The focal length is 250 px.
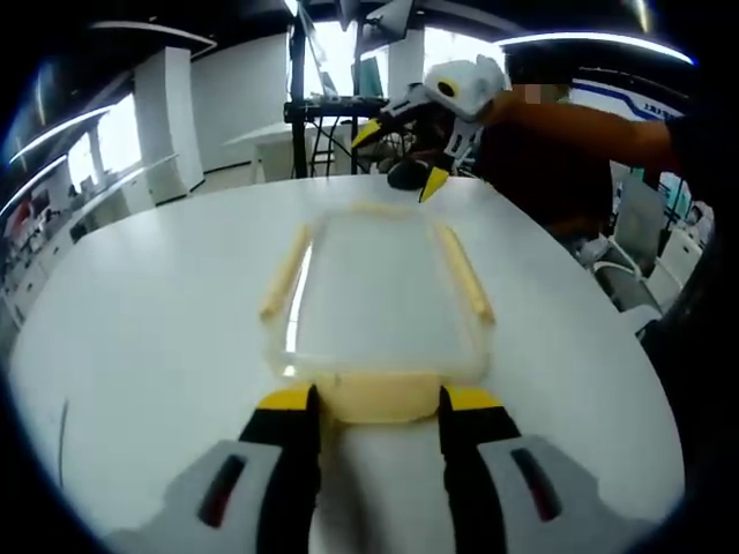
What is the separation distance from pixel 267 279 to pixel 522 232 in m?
0.297

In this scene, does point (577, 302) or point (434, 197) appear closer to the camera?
point (577, 302)

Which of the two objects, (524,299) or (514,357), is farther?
(524,299)

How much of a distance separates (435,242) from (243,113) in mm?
4892

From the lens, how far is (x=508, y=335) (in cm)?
15.0

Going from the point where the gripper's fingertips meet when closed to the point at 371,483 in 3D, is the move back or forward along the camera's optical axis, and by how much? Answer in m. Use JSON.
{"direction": "back", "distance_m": 0.041}

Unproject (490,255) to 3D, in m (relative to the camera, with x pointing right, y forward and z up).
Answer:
(0.117, 0.225, 0.020)

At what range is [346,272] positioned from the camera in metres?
0.199

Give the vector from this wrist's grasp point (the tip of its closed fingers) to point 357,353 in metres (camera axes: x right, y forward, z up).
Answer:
(-0.008, 0.016, 0.004)

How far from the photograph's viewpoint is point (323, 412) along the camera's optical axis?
10.7cm

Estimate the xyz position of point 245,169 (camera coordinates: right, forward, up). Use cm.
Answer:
(-235.2, 367.5, 194.2)

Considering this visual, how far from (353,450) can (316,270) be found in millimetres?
143

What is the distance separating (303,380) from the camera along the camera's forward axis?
0.125 meters

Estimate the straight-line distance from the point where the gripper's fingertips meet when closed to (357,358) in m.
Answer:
0.016

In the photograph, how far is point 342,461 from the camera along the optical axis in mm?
92

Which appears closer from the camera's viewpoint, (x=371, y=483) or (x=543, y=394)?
(x=371, y=483)

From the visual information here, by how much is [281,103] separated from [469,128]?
4648mm

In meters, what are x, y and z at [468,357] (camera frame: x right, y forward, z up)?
(0.058, 0.138, -0.051)

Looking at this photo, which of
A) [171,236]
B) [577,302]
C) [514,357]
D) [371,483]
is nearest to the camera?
[371,483]

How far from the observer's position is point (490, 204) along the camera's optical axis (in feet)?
1.082

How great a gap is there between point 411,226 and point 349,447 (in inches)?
8.73

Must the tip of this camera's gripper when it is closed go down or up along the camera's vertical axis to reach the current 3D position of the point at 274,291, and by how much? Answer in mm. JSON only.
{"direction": "up", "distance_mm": 39}

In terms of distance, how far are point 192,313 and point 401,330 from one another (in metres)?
0.169

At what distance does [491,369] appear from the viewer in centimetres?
13.1

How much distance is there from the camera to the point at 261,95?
123.81 inches

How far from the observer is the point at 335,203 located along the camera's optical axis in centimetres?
31.1

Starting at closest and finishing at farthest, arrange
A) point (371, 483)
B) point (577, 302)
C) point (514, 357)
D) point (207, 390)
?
point (371, 483), point (207, 390), point (514, 357), point (577, 302)
